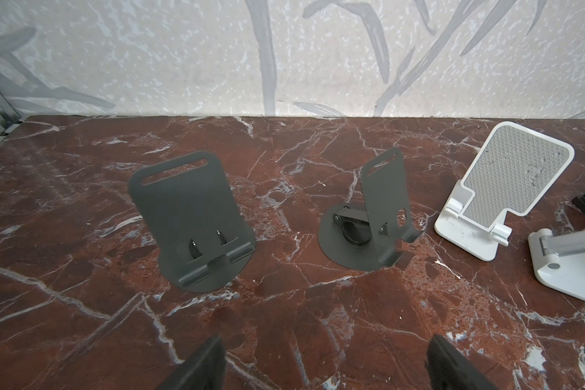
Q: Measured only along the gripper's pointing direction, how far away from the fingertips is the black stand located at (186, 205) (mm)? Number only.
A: 93
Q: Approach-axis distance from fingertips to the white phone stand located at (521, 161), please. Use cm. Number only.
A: 15
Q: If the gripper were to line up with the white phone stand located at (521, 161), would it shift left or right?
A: right
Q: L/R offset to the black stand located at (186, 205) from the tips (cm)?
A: 10 to the left
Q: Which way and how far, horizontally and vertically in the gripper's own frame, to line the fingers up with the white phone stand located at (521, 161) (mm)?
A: 180 to the right, 28 up
